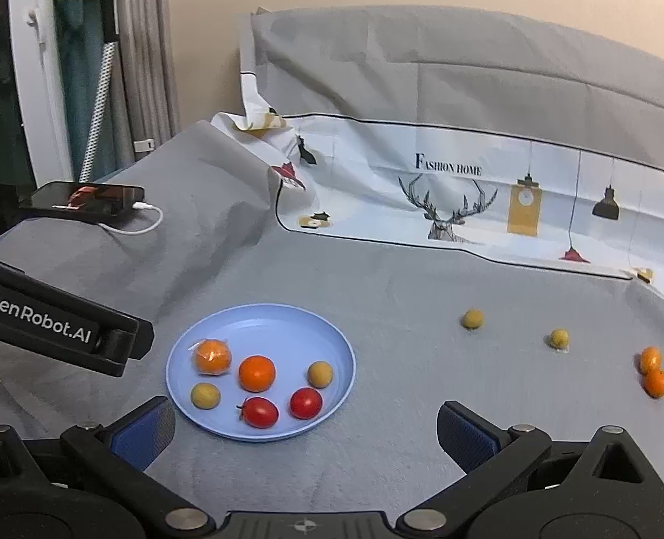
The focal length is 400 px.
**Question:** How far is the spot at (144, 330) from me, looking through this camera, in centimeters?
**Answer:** 14 centimeters

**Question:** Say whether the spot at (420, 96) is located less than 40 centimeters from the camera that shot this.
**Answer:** no

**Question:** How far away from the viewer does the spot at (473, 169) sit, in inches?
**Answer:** 28 inches

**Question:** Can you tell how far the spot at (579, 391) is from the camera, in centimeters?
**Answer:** 40 centimeters

